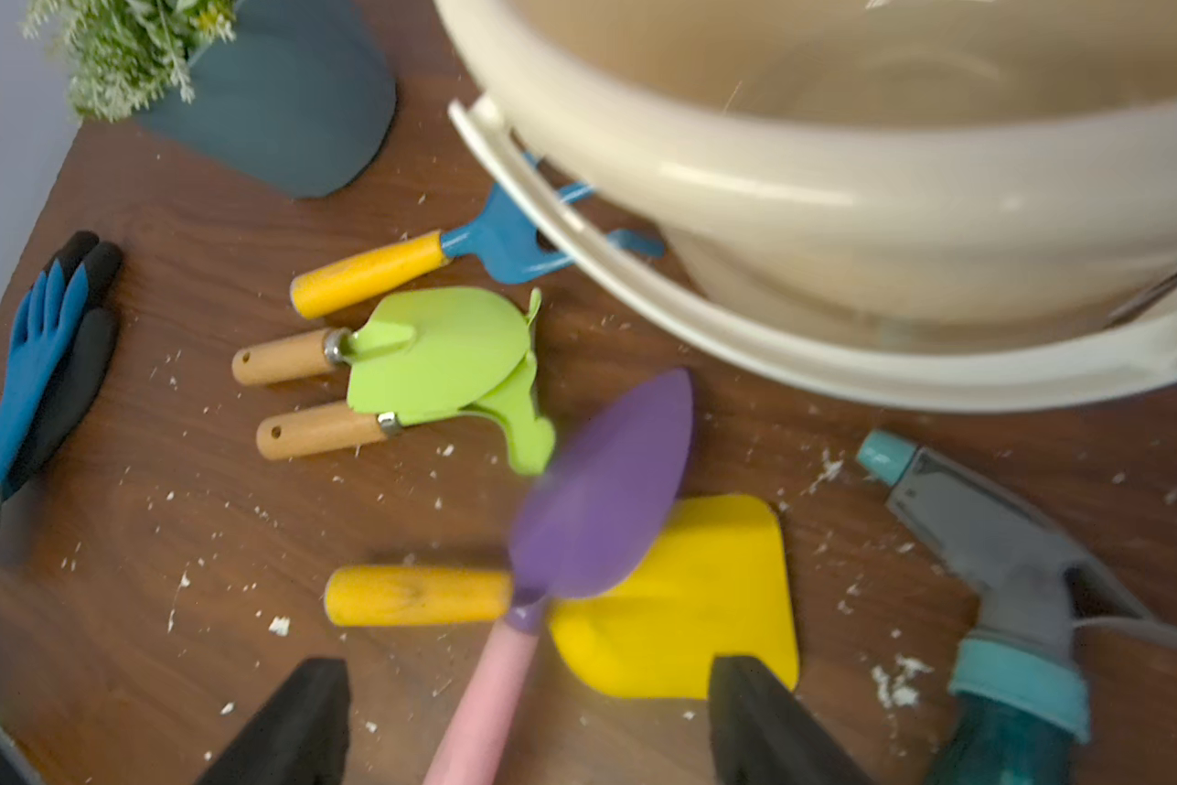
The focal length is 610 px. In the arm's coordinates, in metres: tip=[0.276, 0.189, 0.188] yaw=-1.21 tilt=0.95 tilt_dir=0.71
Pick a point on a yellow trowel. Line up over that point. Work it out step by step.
Yellow trowel: pixel (687, 596)
Going straight down, the gripper lands at: (695, 654)
Gap right in the image ≈ 0.001 m
Gap up in the image ≈ 0.019 m
Image right, in the arm's axes = (cos(yaw), sin(yaw)) = (cos(-1.21), sin(-1.21)) = (0.353, -0.936)
Image up, in the arm's axes = (-sin(yaw), cos(yaw)) = (0.936, 0.353)
Move = gap right × image right + gap up × image up = 0.001 × (0.353, -0.936) + 0.019 × (0.936, 0.353) = (0.018, 0.006) m
Target = tip + move = (0.276, 0.189) + (0.018, 0.006) = (0.294, 0.195) m
Length of the move = √(0.018² + 0.006²) = 0.019 m
Lined up to begin with (within 0.02 m)? 0.019 < 0.02, so yes
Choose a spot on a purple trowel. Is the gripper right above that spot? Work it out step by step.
Purple trowel: pixel (602, 490)
Going straight down, the gripper lands at: (695, 654)
Gap right in the image ≈ -0.027 m
Gap up in the image ≈ 0.056 m
Image right, in the arm's axes = (cos(yaw), sin(yaw)) = (cos(-1.21), sin(-1.21)) = (0.353, -0.936)
Image up, in the arm's axes = (-sin(yaw), cos(yaw)) = (0.936, 0.353)
Move = gap right × image right + gap up × image up = -0.027 × (0.353, -0.936) + 0.056 × (0.936, 0.353) = (0.043, 0.045) m
Target = tip + move = (0.276, 0.189) + (0.043, 0.045) = (0.319, 0.234) m
Length of the move = √(0.043² + 0.045²) = 0.062 m
Lined up (within 0.02 m)? 0.062 ≥ 0.02, so no
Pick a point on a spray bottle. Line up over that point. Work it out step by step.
Spray bottle: pixel (1010, 738)
Going straight down, the gripper lands at: (695, 654)
Gap right in the image ≈ 0.090 m
Gap up in the image ≈ -0.018 m
Image right, in the arm's axes = (cos(yaw), sin(yaw)) = (cos(-1.21), sin(-1.21)) = (0.353, -0.936)
Image up, in the arm's axes = (-sin(yaw), cos(yaw)) = (0.936, 0.353)
Move = gap right × image right + gap up × image up = 0.090 × (0.353, -0.936) + (-0.018) × (0.936, 0.353) = (0.015, -0.091) m
Target = tip + move = (0.276, 0.189) + (0.015, -0.091) = (0.291, 0.098) m
Length of the move = √(0.015² + (-0.091)²) = 0.092 m
Lined up to begin with (within 0.02 m)? 0.092 ≥ 0.02, so no
